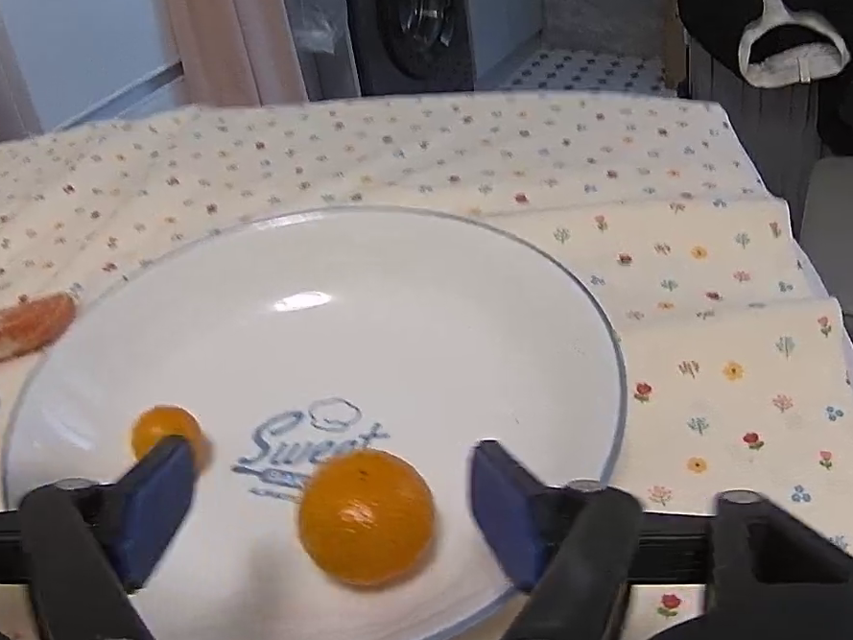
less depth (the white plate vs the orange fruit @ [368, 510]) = the orange fruit
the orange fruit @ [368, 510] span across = 3.8 cm
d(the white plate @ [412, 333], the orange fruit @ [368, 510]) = 10.3 cm
